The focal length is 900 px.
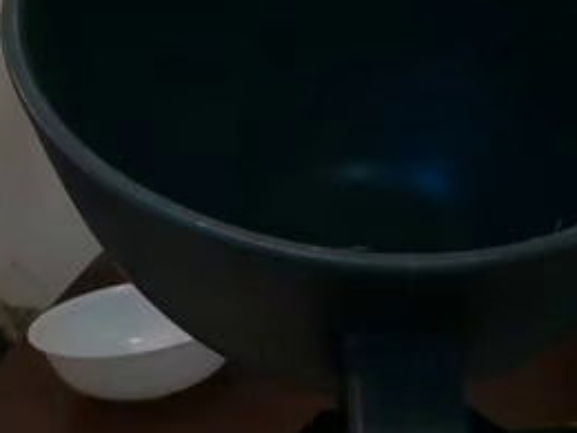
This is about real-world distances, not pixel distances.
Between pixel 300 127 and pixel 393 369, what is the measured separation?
82 mm

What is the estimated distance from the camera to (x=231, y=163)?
0.165m

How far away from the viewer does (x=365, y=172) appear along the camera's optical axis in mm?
177

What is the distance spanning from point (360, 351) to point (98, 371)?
473 mm

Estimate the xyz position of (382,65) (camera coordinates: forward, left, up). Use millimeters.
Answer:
(188, -20, 31)

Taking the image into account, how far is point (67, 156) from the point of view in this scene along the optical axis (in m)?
0.110

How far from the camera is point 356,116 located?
17.8 centimetres

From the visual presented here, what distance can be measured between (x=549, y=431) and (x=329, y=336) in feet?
1.373

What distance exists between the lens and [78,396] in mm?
607

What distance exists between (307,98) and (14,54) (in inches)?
2.75

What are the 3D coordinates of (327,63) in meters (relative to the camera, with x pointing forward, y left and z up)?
(0.179, -0.008, 0.030)

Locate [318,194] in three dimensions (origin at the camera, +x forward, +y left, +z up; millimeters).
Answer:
(172, -6, 4)

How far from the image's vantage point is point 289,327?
0.101m

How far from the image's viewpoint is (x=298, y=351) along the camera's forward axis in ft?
0.314

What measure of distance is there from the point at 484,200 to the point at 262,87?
53mm

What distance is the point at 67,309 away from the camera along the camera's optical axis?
0.657m

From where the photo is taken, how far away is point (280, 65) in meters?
0.175

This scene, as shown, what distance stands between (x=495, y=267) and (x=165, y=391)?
0.495 m
